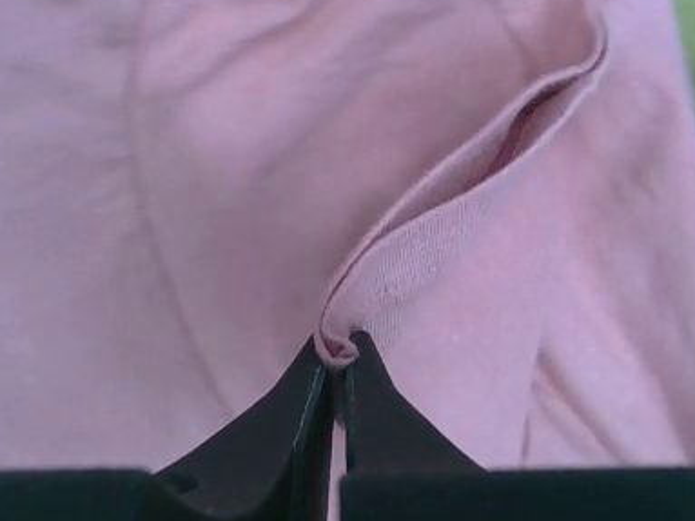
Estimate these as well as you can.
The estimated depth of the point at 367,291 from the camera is 0.180 m.
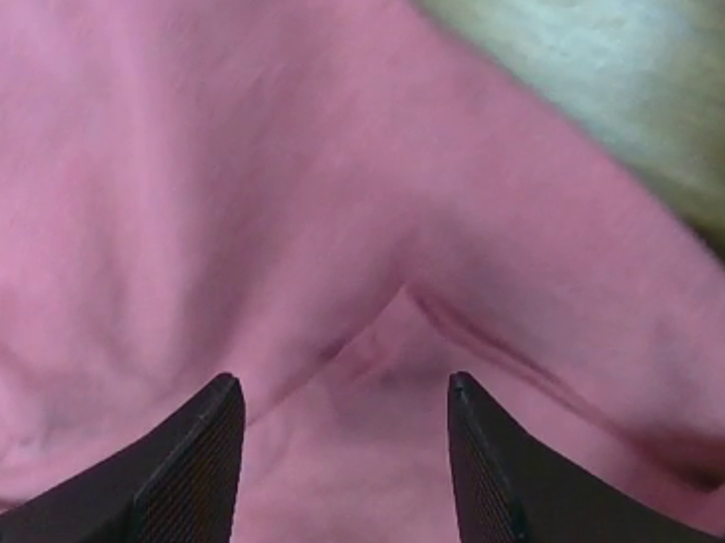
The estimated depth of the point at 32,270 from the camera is 0.162 m.
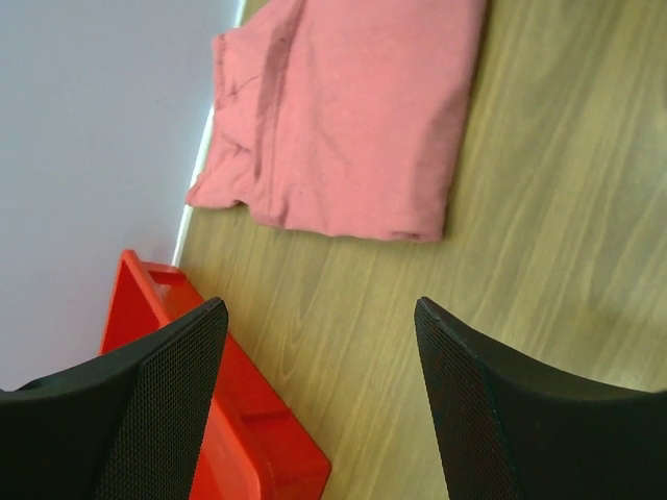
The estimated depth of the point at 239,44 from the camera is 0.502 m.
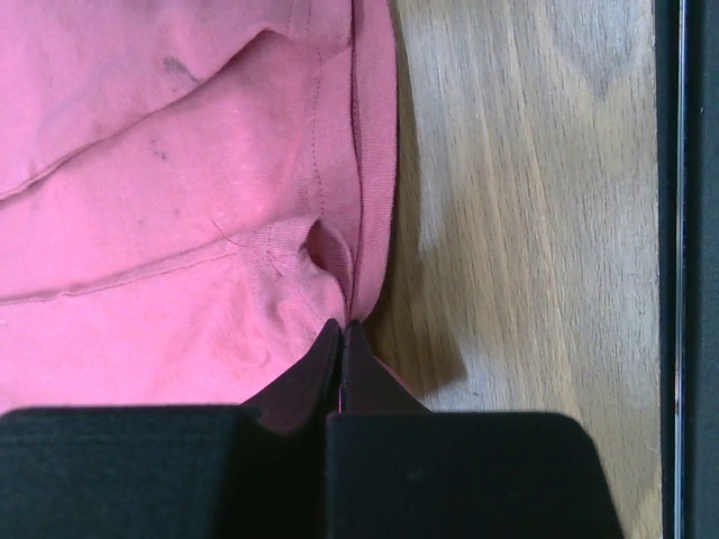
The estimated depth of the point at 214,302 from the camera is 0.197 m.
